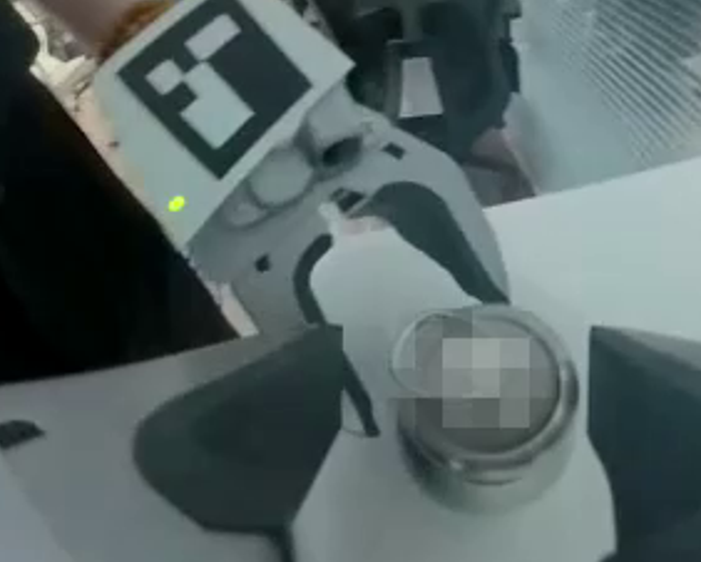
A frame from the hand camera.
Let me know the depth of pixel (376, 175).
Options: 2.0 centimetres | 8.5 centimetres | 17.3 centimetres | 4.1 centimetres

17.3 centimetres

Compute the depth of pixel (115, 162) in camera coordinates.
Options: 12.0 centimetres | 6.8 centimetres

12.0 centimetres

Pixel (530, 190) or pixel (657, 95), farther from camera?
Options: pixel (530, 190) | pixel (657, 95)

pixel (530, 190)

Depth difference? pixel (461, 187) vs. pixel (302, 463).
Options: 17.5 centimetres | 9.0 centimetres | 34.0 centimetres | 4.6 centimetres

9.0 centimetres

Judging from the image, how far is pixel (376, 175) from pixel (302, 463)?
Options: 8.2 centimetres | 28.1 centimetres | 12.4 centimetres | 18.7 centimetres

12.4 centimetres

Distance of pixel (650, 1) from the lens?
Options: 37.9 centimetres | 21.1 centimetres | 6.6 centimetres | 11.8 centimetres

37.9 centimetres

